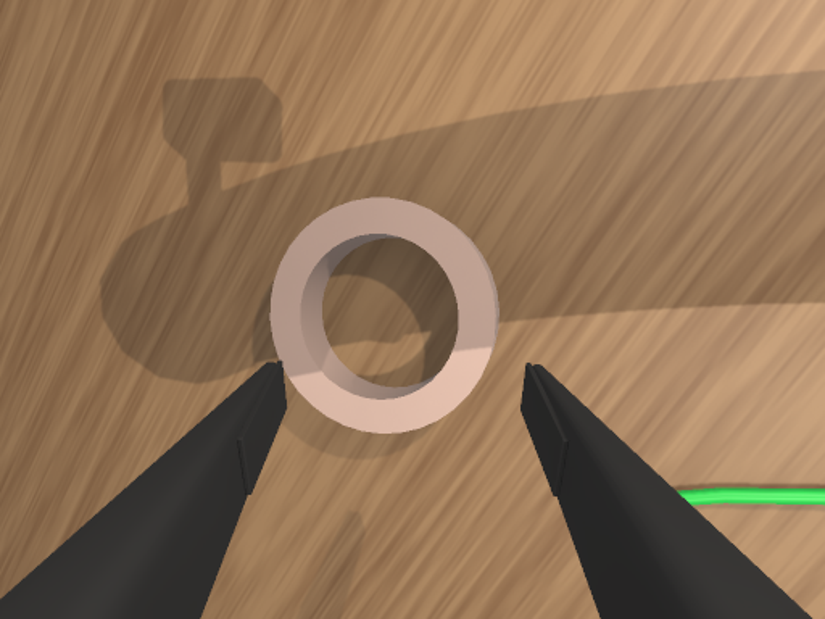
Gripper tips nearest to the roll of tape located at (313, 344) or the point at (179, 347)? Go with the roll of tape located at (313, 344).
From the wrist camera, does the point at (294, 150) show up left or right of the gripper? Left for the point at (294, 150).
By how much should the gripper move forward to bring its tips level with the point at (260, 100)? I need it in mm. Something like 157 millimetres.
Looking at this frame, should the TCP go left to align with the point at (260, 100)? Reply YES or NO. YES.
find the forward offset of the point at (294, 150) from the fingertips along the tool axis
I need it in mm. Looks like 144 millimetres.
Identify whether the end effector should move up or down in the wrist image to point at the point at (260, 100). It's up.
